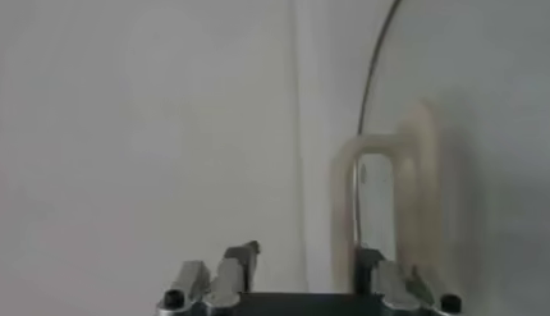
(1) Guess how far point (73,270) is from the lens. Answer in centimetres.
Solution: 53.3
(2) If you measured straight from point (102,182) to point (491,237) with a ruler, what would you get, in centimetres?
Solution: 46.5
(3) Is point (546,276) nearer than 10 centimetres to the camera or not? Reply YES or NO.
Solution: NO
